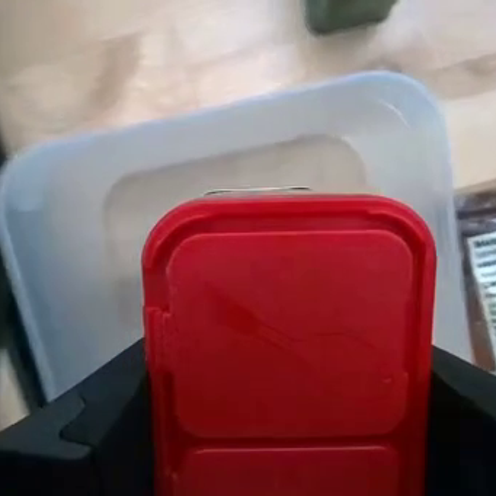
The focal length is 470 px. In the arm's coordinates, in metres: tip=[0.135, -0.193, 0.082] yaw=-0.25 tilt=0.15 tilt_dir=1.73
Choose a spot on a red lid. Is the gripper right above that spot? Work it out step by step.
Red lid: pixel (184, 380)
Where the gripper would land: (274, 348)
Offset right in the picture ≈ -0.016 m
Offset up in the picture ≈ 0.007 m (measured in the arm's xy plane; from this camera angle, the point appears below the landing spot)
Picture right, in the arm's axes = (cos(yaw), sin(yaw)) = (cos(-0.25), sin(-0.25)) = (0.969, -0.247)
Picture up, in the arm's axes = (-sin(yaw), cos(yaw)) = (0.247, 0.969)
Move = offset right · picture right + offset up · picture up = -0.016 · (0.969, -0.247) + 0.007 · (0.247, 0.969) = (-0.014, 0.011) m
New position = tip + move = (0.135, -0.193) + (-0.014, 0.011) = (0.121, -0.182) m
Length of the move = √((-0.014)² + 0.011²) = 0.018 m
Lined up (within 0.02 m)? 0.018 < 0.02, so yes
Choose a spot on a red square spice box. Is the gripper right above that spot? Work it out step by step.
Red square spice box: pixel (288, 335)
Where the gripper would land: (274, 348)
Offset right in the picture ≈ 0.001 m
Offset up in the picture ≈ 0.015 m
Picture right, in the arm's axes = (cos(yaw), sin(yaw)) = (cos(-0.25), sin(-0.25)) = (0.969, -0.247)
Picture up, in the arm's axes = (-sin(yaw), cos(yaw)) = (0.247, 0.969)
Move = offset right · picture right + offset up · picture up = 0.001 · (0.969, -0.247) + 0.015 · (0.247, 0.969) = (0.005, 0.014) m
New position = tip + move = (0.135, -0.193) + (0.005, 0.014) = (0.140, -0.179) m
Length of the move = √(0.005² + 0.014²) = 0.015 m
Lined up (within 0.02 m)? 0.015 < 0.02, so yes
